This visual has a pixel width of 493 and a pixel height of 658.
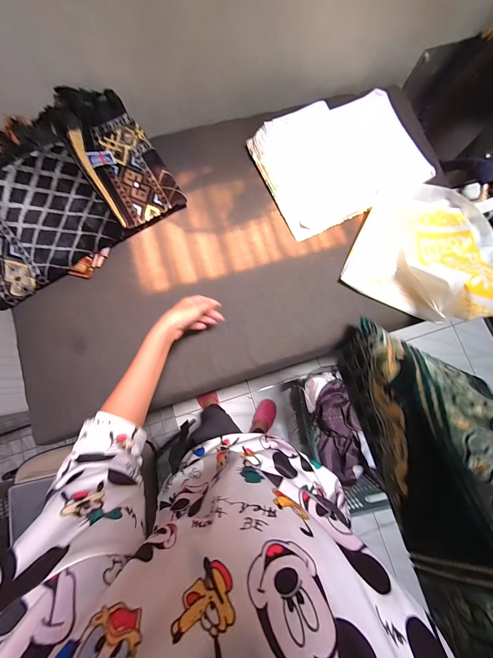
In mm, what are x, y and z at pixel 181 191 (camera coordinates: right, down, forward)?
(-164, -346, 642)

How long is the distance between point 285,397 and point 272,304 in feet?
2.697

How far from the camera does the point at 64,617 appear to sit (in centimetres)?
13.8

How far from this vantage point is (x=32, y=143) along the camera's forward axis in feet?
1.912

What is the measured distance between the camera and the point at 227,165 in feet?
2.254

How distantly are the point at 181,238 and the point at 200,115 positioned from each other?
0.336 meters

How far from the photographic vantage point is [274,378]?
1.338 meters

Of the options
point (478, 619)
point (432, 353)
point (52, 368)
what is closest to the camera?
point (478, 619)

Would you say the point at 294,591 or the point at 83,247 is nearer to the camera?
the point at 294,591

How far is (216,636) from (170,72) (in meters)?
0.884

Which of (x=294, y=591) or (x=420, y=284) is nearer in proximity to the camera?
(x=294, y=591)

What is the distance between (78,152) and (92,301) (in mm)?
345

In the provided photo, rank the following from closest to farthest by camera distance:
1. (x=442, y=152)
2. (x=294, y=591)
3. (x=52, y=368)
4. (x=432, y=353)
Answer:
(x=294, y=591) → (x=52, y=368) → (x=442, y=152) → (x=432, y=353)

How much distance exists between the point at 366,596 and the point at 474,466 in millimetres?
191

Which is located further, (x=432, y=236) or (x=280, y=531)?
(x=432, y=236)

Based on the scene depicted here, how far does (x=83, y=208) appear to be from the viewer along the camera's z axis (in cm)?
59.2

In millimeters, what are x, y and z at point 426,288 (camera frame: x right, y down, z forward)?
(408, -90, 577)

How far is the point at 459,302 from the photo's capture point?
1.847ft

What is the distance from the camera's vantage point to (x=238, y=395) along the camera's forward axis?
132.3 cm

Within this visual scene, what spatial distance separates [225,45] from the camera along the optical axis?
58.0 cm

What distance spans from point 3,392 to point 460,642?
1.071 m

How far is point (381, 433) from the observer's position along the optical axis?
457 millimetres

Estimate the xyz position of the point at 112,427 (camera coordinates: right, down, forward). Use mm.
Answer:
(-178, 131, 339)
